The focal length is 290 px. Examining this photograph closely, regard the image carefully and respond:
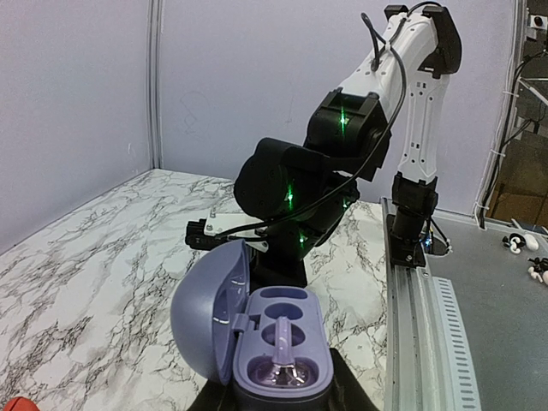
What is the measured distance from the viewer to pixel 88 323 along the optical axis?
311 mm

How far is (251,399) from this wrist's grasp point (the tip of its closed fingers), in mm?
33

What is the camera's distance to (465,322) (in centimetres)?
35.3

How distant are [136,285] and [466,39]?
871mm

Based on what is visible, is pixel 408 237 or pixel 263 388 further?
pixel 408 237

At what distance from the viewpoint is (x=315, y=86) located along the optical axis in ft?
2.284

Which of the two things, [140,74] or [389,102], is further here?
[140,74]

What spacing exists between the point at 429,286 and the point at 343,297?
0.161 metres

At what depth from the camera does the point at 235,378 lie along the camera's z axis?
0.065 meters

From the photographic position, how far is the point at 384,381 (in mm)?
274

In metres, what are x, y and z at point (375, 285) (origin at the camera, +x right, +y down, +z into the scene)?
(0.151, 0.117, 0.427)

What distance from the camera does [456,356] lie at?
0.979 ft

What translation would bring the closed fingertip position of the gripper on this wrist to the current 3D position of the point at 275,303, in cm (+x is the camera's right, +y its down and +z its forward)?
(-0.2, -2.0, 0.7)

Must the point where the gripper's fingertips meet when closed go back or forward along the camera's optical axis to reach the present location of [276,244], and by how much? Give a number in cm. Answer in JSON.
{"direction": "forward", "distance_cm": 22.5}

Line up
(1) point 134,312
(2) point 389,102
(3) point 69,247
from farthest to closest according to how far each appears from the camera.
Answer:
(3) point 69,247 > (1) point 134,312 > (2) point 389,102

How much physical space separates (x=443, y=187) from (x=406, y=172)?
0.302 meters

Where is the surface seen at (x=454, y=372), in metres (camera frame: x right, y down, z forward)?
(0.219, 0.202, 0.278)

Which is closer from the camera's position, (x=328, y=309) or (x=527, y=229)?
(x=328, y=309)

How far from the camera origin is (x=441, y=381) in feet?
0.878

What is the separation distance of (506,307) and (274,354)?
0.512 metres

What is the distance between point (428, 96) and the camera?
39.1cm

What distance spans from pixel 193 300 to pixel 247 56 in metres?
0.786

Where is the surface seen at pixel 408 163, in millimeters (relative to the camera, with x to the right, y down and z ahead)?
(229, -83, 471)

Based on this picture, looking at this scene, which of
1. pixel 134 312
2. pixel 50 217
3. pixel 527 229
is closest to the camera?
pixel 134 312

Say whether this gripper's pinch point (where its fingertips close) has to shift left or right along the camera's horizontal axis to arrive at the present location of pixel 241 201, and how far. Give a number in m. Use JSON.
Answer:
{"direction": "left", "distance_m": 0.035}

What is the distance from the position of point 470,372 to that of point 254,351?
1.188ft

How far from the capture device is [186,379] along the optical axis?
267mm
